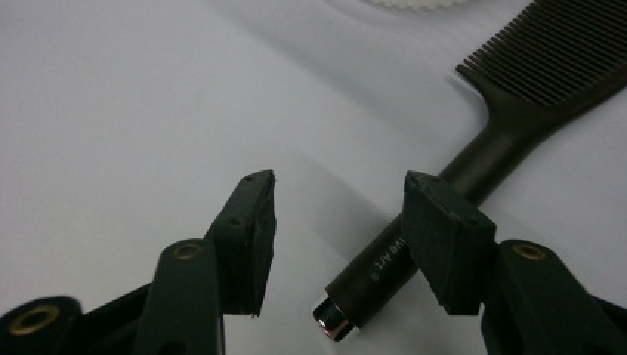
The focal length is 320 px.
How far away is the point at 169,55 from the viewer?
0.172 metres

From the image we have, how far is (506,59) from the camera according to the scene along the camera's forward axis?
13.5cm

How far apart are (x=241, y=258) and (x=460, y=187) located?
0.087 meters

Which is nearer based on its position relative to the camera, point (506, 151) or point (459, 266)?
point (459, 266)

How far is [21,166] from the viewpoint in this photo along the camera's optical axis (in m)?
0.172

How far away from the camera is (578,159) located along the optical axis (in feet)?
0.410

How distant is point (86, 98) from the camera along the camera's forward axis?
6.91 inches

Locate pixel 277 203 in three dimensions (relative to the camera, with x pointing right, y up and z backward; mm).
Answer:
(-16, -12, -142)

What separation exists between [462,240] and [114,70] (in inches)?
7.58

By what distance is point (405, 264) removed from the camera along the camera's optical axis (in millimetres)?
114

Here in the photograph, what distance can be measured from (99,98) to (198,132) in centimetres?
6.6

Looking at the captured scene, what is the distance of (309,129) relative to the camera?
5.82 inches

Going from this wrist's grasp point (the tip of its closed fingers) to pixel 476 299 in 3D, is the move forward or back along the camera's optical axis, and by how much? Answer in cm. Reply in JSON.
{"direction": "back", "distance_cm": 4.1}

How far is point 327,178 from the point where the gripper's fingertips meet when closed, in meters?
0.029

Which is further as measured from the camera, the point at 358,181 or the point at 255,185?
the point at 358,181

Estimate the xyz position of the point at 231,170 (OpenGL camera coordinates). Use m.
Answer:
(-0.038, 0.003, -0.150)

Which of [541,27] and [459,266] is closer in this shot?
[459,266]

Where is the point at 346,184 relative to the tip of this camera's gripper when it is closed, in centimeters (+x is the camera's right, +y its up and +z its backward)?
(0.6, 0.3, -2.6)

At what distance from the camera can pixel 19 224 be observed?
16.3 cm

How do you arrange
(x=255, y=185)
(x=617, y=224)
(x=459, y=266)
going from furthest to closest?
1. (x=617, y=224)
2. (x=255, y=185)
3. (x=459, y=266)

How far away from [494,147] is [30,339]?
5.38 inches

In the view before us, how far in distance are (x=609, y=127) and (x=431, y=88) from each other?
0.069 m

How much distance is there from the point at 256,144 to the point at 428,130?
7.7cm

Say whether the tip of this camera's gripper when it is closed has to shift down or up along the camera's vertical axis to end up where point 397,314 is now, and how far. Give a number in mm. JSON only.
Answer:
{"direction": "down", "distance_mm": 46}

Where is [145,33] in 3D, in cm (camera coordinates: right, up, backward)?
(-9.4, 8.1, -17.9)

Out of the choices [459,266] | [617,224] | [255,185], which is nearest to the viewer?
[459,266]

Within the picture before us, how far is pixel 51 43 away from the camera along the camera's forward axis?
7.48 inches
